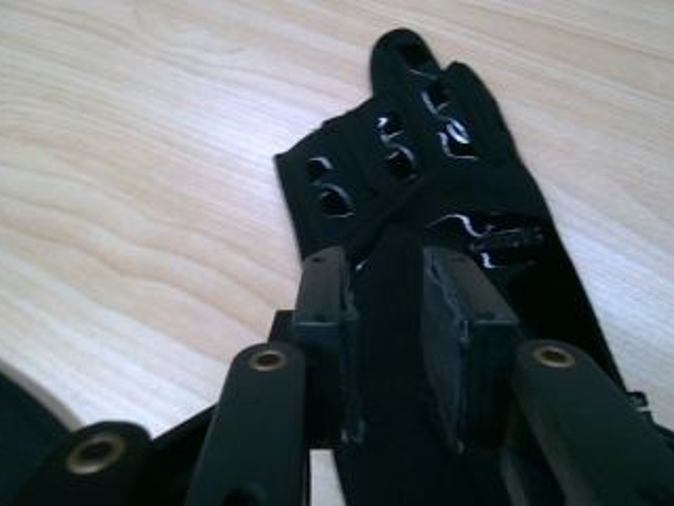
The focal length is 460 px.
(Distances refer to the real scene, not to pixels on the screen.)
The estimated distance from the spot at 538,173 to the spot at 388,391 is 10.8 cm.
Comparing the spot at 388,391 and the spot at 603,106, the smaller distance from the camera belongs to the spot at 388,391.
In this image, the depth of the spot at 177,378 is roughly 18.4 cm.
